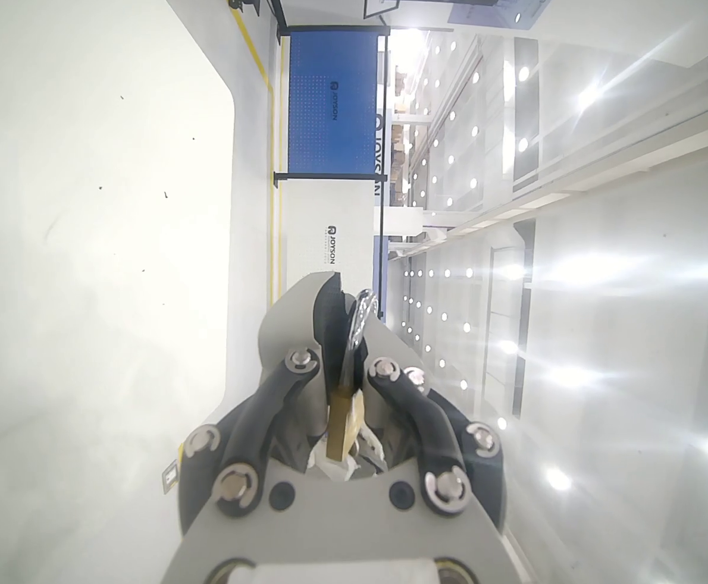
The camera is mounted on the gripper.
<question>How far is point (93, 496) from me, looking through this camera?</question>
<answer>About 0.25 m.</answer>
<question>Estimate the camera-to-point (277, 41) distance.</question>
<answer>2.66 m, roughly.</answer>
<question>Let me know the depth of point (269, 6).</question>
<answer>2.31 m or so.</answer>
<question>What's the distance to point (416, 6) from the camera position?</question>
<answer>It's about 1.98 m away.</answer>
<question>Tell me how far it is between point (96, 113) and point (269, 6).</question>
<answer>About 3.12 m apart.</answer>
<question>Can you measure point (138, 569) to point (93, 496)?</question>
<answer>About 1.46 m.</answer>
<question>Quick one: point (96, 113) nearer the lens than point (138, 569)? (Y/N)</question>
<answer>Y.</answer>
